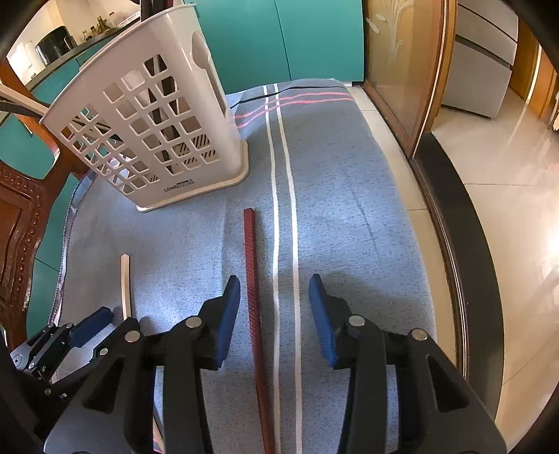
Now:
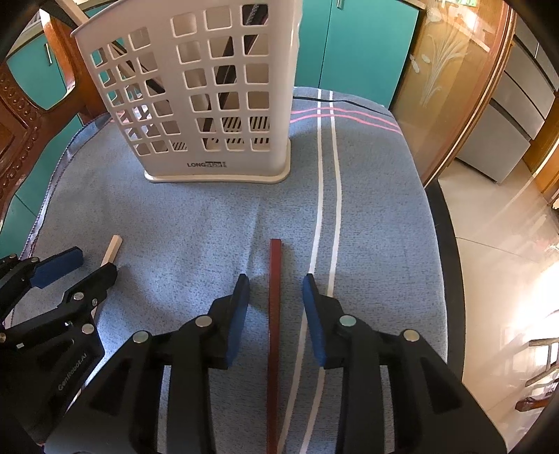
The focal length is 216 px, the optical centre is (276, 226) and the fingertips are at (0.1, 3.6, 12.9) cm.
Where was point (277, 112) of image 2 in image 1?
[210, 128]
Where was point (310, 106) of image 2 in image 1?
[259, 105]
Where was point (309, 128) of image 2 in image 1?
[259, 125]
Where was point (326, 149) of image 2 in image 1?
[275, 139]
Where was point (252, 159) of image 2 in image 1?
[210, 170]
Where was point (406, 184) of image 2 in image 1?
[353, 147]
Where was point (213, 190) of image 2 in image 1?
[189, 204]
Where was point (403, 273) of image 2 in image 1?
[363, 230]
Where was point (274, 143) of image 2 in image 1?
[221, 152]
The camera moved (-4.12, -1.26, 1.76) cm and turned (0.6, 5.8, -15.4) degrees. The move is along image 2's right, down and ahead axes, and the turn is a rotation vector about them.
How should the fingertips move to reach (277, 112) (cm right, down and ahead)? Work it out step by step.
In image 1: (210, 128)
Lens distortion: too large to triangulate
Depth by eye ~ 11.5 cm
Right of the camera ~ 0.0 cm
Down from the camera ~ -6.7 cm
Offset = (right, down, depth) - fingertips = (0.0, -6.7, 11.5) - (0.1, 3.6, 12.9) = (-0.1, -10.3, -1.4) cm
Between the fingers? no
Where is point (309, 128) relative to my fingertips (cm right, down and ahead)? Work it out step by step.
In image 1: (259, 125)
Lens distortion: small
With the camera's turn undone = (259, 125) rotated by (-0.6, -5.8, 15.4) degrees = (265, 123)
Shift in x = 265 - 309 = -44 px
Pixels from centre = 265 - 276 = -11 px
Depth = (focal length * move right - pixels from centre * move ahead) / shift = (216 * (-4.12) - (-11) * 1.76) / (-44) = (-889.92 - (-19.36)) / (-44) = -870.56 / (-44) = 19.8 cm
Right of the camera ~ 3.3 cm
Down from the camera ~ -9.8 cm
Offset = (right, down, depth) - fingertips = (3.3, -9.8, 19.8) - (0.1, 3.6, 12.9) = (3.2, -13.4, 6.9) cm
Between the fingers? no
